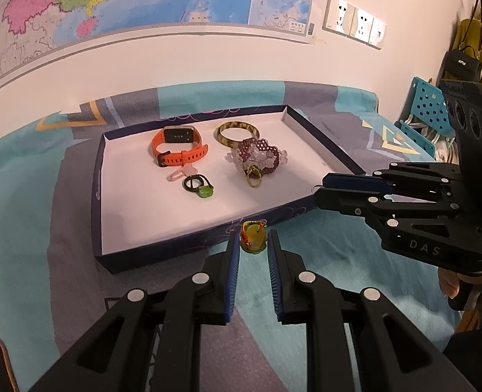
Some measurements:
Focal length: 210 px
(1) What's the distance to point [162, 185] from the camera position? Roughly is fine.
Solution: Maybe 22 cm.
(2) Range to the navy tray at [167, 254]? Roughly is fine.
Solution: About 16 cm.
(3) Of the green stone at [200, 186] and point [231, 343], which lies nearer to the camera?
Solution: It looks like point [231, 343] is nearer.
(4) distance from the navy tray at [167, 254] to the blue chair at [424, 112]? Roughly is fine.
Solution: Around 98 cm, point to point.
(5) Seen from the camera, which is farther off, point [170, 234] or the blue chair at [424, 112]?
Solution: Probably the blue chair at [424, 112].
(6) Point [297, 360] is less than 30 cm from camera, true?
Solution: yes
